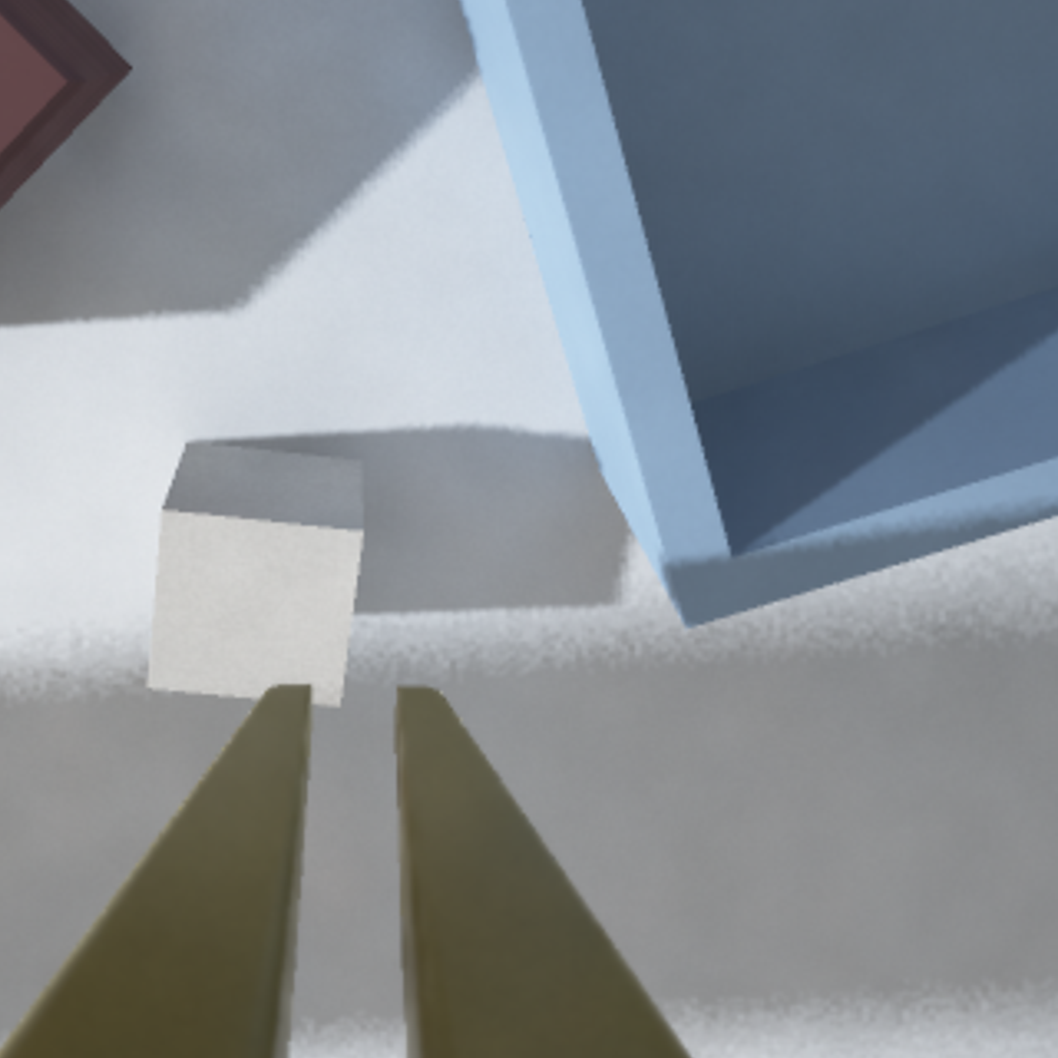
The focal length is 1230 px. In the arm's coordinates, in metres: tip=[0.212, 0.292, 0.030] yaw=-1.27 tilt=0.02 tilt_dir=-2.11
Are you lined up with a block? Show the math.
Block: pixel (256, 573)
Spot straight below the gripper: (352, 533)
Error right in the image ≈ -0.013 m
Error up in the image ≈ -0.006 m
Image right, in the arm's axes = (cos(yaw), sin(yaw)) = (cos(-1.27), sin(-1.27)) = (0.296, -0.955)
Image up, in the arm's axes = (-sin(yaw), cos(yaw)) = (0.955, 0.296)
Move = error right · image right + error up · image up = -0.013 · (0.296, -0.955) + (-0.006) · (0.955, 0.296) = (-0.010, 0.011) m
New position = tip + move = (0.212, 0.292) + (-0.010, 0.011) = (0.202, 0.303) m
Distance to move = √((-0.010)² + 0.011²) = 0.015 m
Lined up (within 0.02 m)? 0.015 < 0.02, so yes
